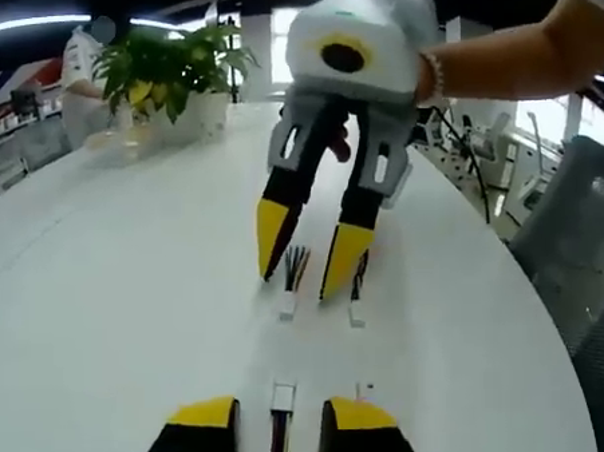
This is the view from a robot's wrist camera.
Of the surface at (264, 377) and the white table at pixel (62, 298), the lower depth value goes to the surface at (264, 377).
A straight line from the surface at (264, 377) to the potted plant at pixel (162, 71) would be 601mm long.
Looking through the camera, the potted plant at pixel (162, 71) is about 476mm away.
A straight line from the surface at (397, 356) to the surface at (221, 270) would be 137mm long.
The vector from the white table at pixel (62, 298) to the surface at (137, 129) has a length of 487mm.
